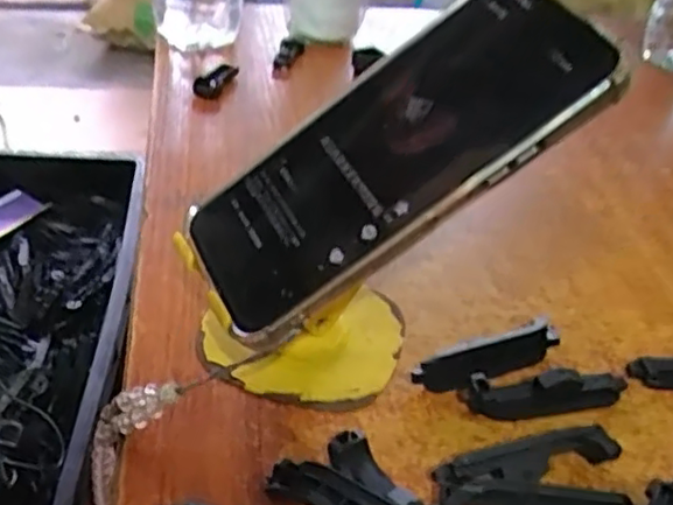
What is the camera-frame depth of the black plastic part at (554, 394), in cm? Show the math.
Edges: (462, 398), (627, 383)
Real size across the line of sight ≈ 7.2 cm
Size in pixels = √((627 - 462)² + (398 - 383)²) = 166 px
Focal length ≈ 750 px
Distance from the camera = focal length × real size / size in pixels = 750 × 7.2 / 166 = 32.5 cm
